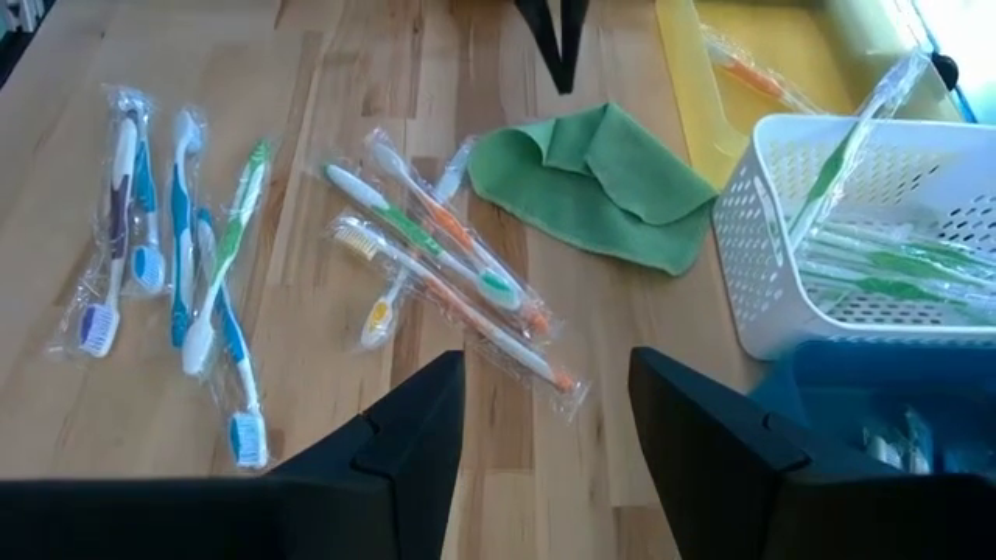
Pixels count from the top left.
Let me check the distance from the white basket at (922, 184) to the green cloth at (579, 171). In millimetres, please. 255 mm
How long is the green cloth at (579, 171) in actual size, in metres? 0.173 m
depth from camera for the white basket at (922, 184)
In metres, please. 0.372 m
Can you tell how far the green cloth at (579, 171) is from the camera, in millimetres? 388 mm
